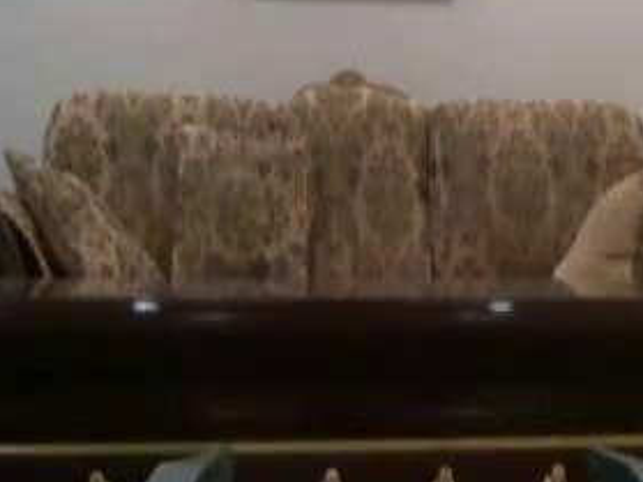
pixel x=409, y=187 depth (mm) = 2455
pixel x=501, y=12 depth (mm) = 2770
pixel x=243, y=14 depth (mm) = 2777
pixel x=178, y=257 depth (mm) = 2275
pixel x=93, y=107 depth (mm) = 2474
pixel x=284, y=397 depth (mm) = 716
